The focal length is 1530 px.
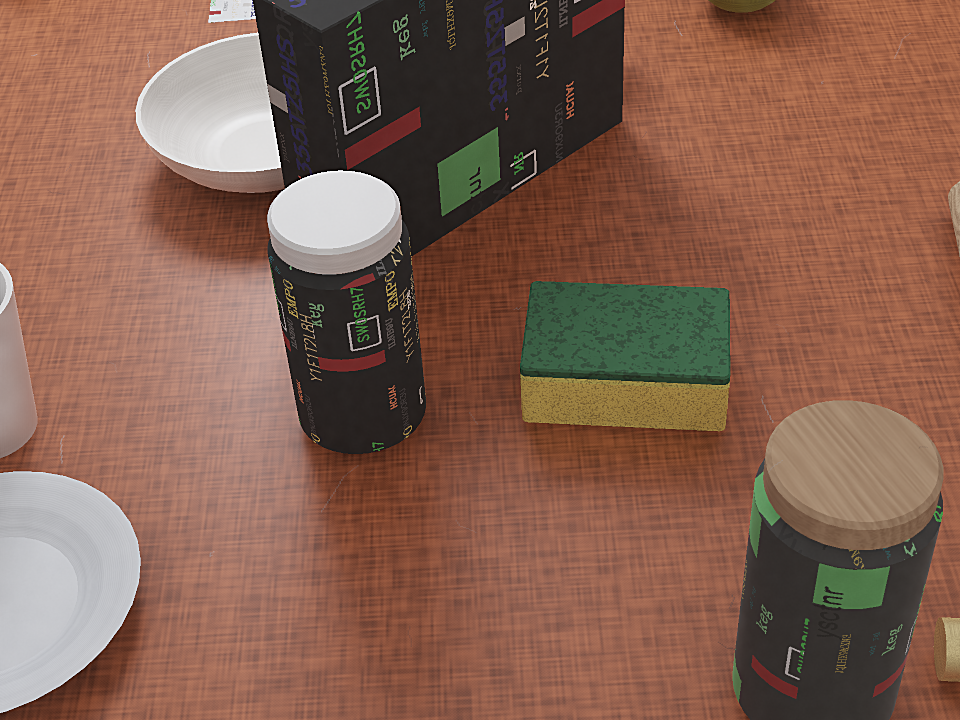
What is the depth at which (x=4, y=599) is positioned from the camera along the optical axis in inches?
27.64

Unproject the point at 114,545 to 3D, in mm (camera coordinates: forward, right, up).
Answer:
(710, -170, -86)

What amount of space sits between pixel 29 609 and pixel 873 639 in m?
0.37

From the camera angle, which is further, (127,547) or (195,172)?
(195,172)

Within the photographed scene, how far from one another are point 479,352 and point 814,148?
263 millimetres

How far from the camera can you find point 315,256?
2.197 ft

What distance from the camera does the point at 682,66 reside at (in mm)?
994

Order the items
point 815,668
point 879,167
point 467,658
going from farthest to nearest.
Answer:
point 879,167 → point 467,658 → point 815,668

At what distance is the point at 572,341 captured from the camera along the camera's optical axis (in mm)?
756

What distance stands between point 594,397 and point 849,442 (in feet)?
0.69

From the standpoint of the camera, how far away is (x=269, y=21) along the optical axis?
764 millimetres

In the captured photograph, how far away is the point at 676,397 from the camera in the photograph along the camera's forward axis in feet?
2.45

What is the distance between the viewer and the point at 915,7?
1.03m

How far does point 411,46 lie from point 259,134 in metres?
0.20

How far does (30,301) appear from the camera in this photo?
33.76 inches

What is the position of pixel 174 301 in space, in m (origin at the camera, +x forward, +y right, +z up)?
(0.852, -0.170, 0.033)

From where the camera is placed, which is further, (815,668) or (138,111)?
(138,111)
